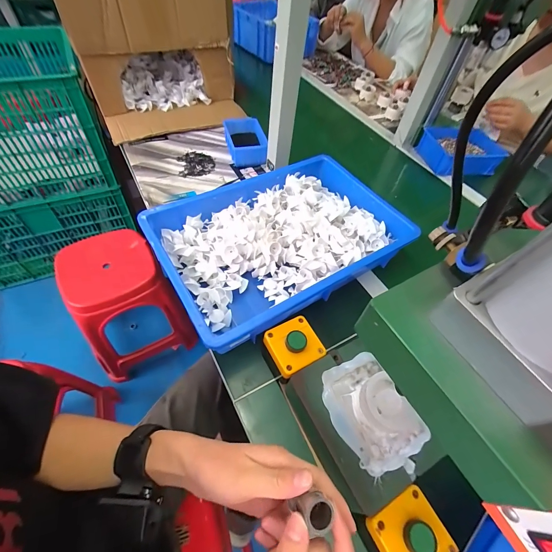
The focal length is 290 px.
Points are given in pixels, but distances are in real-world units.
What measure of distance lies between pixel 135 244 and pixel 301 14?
29.86 inches

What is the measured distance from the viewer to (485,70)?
70.8 cm

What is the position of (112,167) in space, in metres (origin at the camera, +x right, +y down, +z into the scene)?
(-0.630, -0.420, 1.108)

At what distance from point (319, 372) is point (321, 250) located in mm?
216

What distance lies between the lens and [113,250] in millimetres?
917

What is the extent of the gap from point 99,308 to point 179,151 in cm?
48.8

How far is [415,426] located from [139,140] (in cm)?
83.9

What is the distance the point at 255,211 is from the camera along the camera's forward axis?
1.821ft

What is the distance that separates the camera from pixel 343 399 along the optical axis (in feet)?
1.149

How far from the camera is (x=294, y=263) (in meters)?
0.531

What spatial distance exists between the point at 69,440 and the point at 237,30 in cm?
145.3

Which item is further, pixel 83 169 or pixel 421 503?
pixel 83 169

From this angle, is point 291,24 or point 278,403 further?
point 291,24

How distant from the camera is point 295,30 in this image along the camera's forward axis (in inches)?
18.42

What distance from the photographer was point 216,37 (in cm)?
74.6

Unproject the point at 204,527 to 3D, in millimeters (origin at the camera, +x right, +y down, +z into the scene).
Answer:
(-134, 469, 536)

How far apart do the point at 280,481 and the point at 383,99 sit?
1197 millimetres

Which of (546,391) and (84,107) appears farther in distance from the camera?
(84,107)

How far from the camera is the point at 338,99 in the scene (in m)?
1.146

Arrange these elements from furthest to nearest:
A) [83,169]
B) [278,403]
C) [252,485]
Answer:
[83,169]
[278,403]
[252,485]

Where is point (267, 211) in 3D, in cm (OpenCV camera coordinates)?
(-1.8, -12.7, 56.3)

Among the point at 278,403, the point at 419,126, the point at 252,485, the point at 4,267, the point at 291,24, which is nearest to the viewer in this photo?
the point at 252,485

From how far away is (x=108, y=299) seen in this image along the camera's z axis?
812mm
